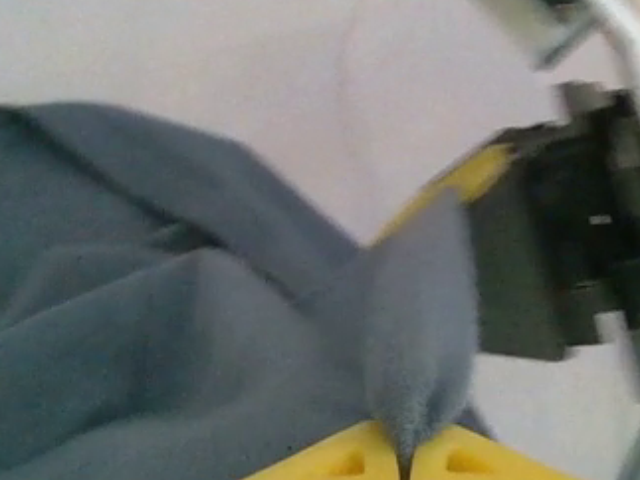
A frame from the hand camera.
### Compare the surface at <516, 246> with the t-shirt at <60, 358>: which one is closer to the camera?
The surface at <516, 246>.

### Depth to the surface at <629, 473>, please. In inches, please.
17.5 inches.

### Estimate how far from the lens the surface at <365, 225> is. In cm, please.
42.2 centimeters.

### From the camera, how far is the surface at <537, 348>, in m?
0.224 meters.

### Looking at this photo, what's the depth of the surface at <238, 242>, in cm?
35.7 centimeters.

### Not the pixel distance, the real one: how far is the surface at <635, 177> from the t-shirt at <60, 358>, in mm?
179 millimeters.

